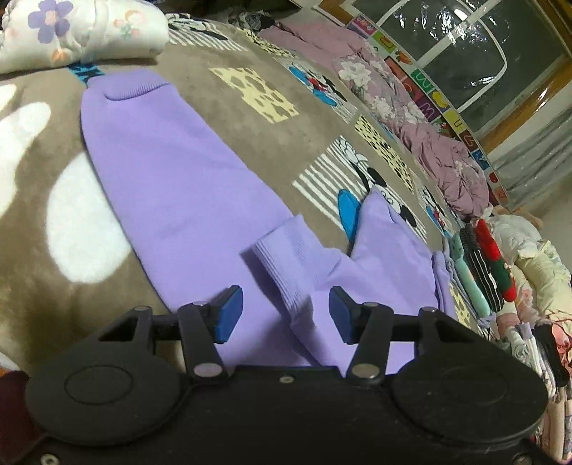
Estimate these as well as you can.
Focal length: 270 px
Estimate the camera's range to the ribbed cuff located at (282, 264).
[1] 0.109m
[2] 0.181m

[2] 0.181m

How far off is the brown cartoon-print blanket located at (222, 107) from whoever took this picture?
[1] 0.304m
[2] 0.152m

[1] 0.304m

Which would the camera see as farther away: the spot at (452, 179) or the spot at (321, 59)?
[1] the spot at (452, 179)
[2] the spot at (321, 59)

[1] the spot at (452, 179)

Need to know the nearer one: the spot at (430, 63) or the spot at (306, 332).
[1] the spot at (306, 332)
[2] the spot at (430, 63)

[1] the spot at (306, 332)

